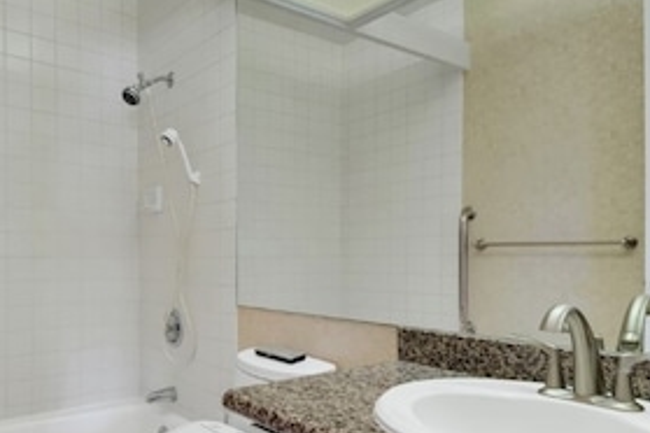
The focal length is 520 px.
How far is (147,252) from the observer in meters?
2.24

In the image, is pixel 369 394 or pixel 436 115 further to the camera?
pixel 436 115

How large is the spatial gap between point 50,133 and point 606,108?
1886 millimetres

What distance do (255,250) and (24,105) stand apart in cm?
113

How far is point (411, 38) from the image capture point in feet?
4.89

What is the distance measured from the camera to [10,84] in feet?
6.29

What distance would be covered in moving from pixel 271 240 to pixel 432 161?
2.03 feet

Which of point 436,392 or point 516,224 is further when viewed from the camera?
point 516,224

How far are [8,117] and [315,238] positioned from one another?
4.38 feet

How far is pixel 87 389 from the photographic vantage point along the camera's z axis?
2.05 meters

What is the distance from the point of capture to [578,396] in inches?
35.8

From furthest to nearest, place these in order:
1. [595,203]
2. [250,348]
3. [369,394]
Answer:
[250,348] → [595,203] → [369,394]

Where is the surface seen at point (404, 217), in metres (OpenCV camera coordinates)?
(0.18, 0.02, 1.43)

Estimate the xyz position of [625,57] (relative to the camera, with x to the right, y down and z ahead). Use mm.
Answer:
(524, -280, 1139)

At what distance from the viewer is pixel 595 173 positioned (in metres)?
1.15

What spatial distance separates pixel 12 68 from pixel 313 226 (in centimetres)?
138

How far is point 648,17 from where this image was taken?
3.66 ft

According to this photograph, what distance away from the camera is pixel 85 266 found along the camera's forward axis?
6.89ft

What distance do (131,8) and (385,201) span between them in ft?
5.29

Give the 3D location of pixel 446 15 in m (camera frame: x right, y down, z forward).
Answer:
(0.26, -0.47, 1.41)

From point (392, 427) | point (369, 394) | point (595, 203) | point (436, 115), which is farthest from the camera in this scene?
point (436, 115)

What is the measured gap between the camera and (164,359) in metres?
2.12

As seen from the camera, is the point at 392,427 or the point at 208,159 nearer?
the point at 392,427
